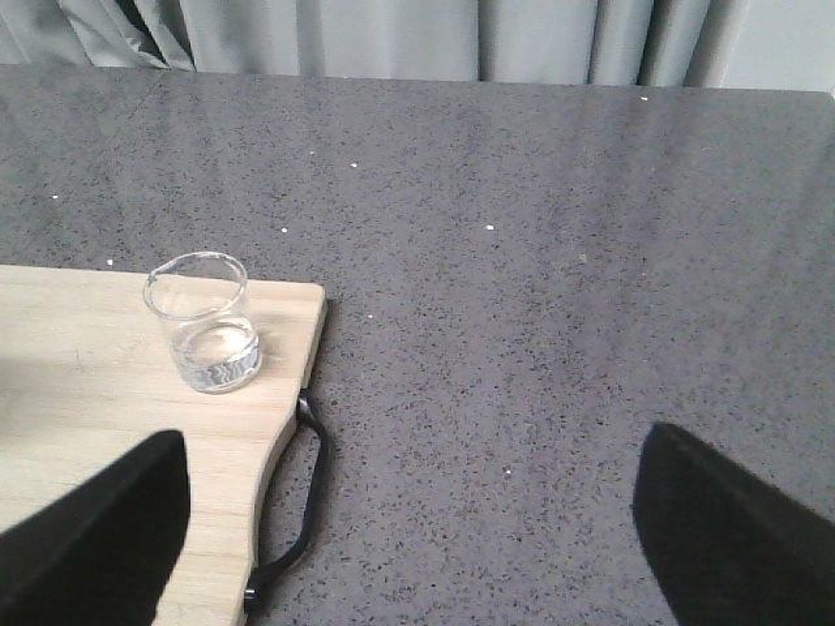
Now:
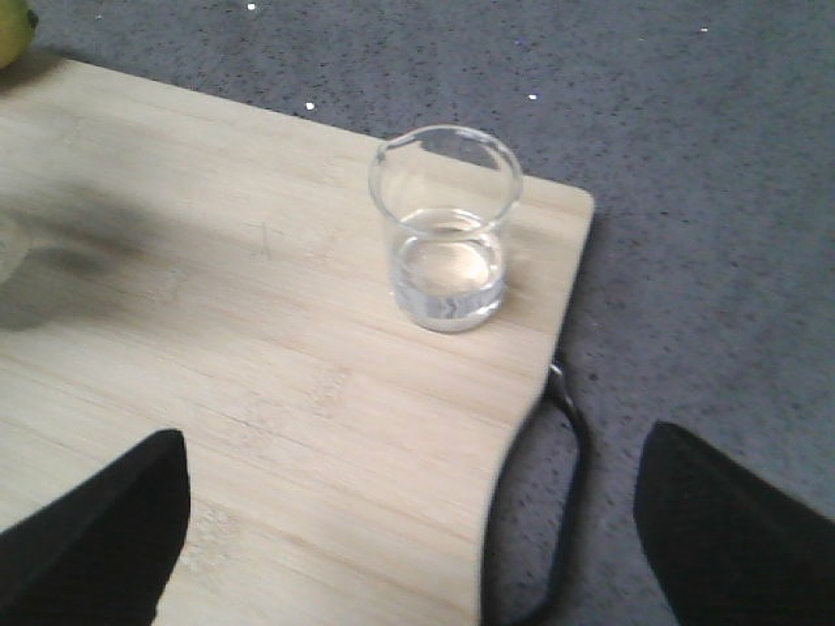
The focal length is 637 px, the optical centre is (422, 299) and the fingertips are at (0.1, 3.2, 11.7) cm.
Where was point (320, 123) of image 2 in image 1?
[116, 271]
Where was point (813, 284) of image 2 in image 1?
[472, 317]
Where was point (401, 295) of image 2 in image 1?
[184, 374]
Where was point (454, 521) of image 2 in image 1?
[232, 506]
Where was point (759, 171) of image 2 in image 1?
[439, 254]
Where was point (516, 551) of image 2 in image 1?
[284, 523]
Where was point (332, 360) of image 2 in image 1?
[137, 429]
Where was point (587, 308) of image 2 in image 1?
[329, 361]
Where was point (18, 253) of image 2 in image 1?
out of view
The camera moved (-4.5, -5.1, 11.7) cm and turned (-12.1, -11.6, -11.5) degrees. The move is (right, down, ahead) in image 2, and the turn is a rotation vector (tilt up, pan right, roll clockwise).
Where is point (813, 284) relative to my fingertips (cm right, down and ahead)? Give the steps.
Same point in image 1: (472, 317)
Lens distortion: small
With the camera's turn undone = (472, 317) rotated by (12.1, 11.6, 11.5) degrees = (616, 203)
Disparity in x = 616 − 813 = -197 px
Pixels from centre = 616 − 422 = 194 px
Depth = (focal length × move right − pixels from centre × move ahead) / disparity = (637 × (-4.5) − 194 × 11.7) / (-197) = (-2866.5 − 2269.8) / (-197) = -5136.3 / (-197) = 26.1 cm
Right of the camera ≈ 15.8 cm
Down from the camera ≈ -0.6 cm
From the fingertips = (right, down, depth) − fingertips = (15.8, -0.6, 26.1) − (0.1, 3.2, 11.7) = (15.7, -3.8, 14.4) cm
Would the fingertips close on that exact spot? no
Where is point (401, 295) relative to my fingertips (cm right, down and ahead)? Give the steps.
Same point in image 1: (184, 374)
Lens distortion: small
With the camera's turn undone = (184, 374) rotated by (12.1, 11.6, 11.5) degrees = (325, 205)
Disparity in y = 205 − 295 = -90 px
Pixels from centre = 205 − 299 = -94 px
Depth = (focal length × move down − pixels from centre × move ahead) / disparity = (637 × (-5.1) − (-94) × 11.7) / (-90) = (-3248.7 − (-1099.8)) / (-90) = -2148.9 / (-90) = 23.9 cm
Right of the camera = (x − centre x) × depth / focal length = (401 − 422) × 23.9 / 637 = -0.8 cm
Down from the camera = (y − centre y) × depth / focal length = (295 − 299) × 23.9 / 637 = -0.2 cm
From the fingertips = (right, down, depth) − fingertips = (-0.8, -0.2, 23.9) − (0.1, 3.2, 11.7) = (-0.9, -3.4, 12.2) cm
Would the fingertips close on that exact spot? no
